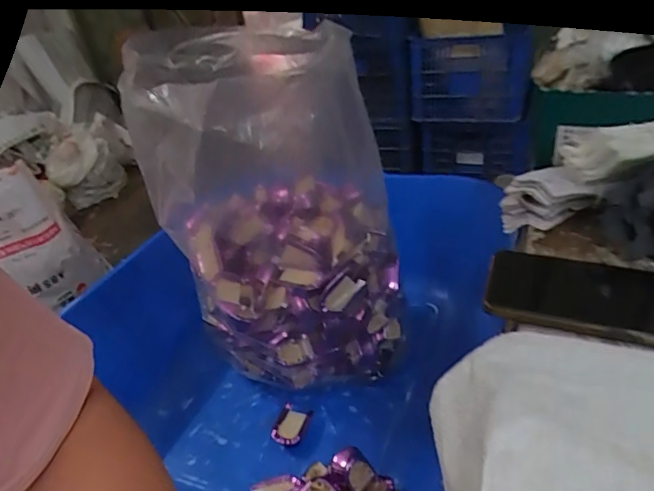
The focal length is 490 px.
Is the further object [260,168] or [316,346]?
[260,168]

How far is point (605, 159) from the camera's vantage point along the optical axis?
1.438 ft

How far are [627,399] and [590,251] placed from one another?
0.575 ft

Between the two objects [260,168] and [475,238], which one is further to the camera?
[475,238]

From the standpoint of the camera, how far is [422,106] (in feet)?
6.105

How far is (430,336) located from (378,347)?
15.8cm

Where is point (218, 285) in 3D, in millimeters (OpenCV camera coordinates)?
(-125, 46, 563)

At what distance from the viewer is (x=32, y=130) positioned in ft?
8.109

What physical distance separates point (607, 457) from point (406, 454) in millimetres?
319

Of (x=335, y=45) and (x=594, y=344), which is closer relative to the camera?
(x=594, y=344)

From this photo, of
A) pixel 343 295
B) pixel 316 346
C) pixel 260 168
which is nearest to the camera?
pixel 343 295

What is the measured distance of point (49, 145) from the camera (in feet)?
7.629

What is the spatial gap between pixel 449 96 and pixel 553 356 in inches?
59.36

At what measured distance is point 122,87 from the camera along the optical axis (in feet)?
1.629

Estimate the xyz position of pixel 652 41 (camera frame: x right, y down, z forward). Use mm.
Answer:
(342, -214, 512)

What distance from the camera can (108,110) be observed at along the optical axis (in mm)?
2605

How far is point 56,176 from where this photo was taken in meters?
2.163

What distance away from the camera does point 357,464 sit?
19.29 inches

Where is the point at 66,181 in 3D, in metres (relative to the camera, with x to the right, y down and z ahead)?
(-1.149, -0.281, 2.143)

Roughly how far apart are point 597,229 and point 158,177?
0.430m

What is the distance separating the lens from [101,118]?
2329 millimetres

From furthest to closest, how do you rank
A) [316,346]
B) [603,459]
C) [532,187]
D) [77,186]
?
[77,186] > [316,346] > [532,187] > [603,459]

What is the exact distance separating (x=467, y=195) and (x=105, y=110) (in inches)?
95.27
